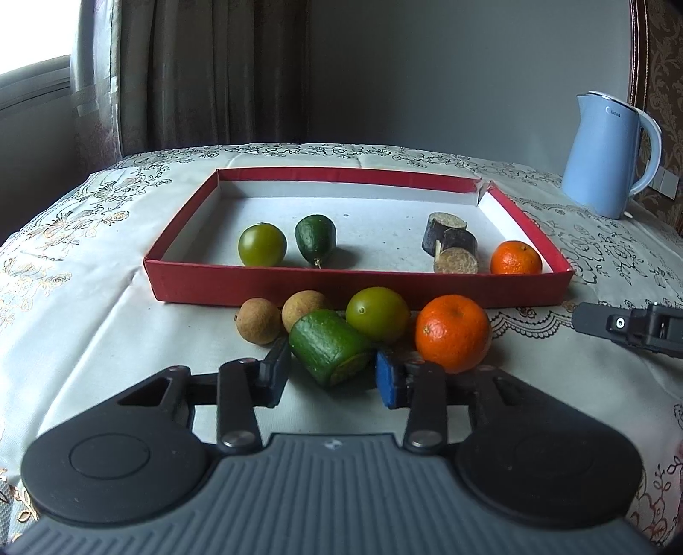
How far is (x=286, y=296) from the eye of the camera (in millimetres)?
184

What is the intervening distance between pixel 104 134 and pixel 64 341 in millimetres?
609

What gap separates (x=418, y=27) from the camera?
869 mm

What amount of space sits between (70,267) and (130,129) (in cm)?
49.4

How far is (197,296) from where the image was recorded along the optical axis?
18.7 centimetres

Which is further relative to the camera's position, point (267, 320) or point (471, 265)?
point (471, 265)

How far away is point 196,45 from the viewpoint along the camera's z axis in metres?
0.597

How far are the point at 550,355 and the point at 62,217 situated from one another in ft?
1.741

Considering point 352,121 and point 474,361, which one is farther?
point 352,121

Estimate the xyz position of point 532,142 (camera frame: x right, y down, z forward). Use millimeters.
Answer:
(708, -454, 902)

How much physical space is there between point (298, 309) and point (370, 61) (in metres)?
1.176

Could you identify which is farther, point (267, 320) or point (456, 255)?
point (456, 255)

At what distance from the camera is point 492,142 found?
3.205ft

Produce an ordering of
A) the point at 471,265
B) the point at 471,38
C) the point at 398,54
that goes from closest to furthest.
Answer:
1. the point at 471,265
2. the point at 471,38
3. the point at 398,54

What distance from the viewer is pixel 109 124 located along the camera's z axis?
0.515m

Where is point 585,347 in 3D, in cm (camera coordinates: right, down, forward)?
(18.4, 5.6, 17.2)

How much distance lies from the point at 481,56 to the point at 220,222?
1.090 m

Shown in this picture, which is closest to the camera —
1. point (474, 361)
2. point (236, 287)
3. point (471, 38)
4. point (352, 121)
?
point (474, 361)

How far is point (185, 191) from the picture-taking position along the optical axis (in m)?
0.359

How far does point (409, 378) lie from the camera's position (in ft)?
0.322

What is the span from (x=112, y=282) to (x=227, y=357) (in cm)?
13.0

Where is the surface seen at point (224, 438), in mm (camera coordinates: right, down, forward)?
(-24, 37, 61)

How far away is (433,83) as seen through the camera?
0.965 metres
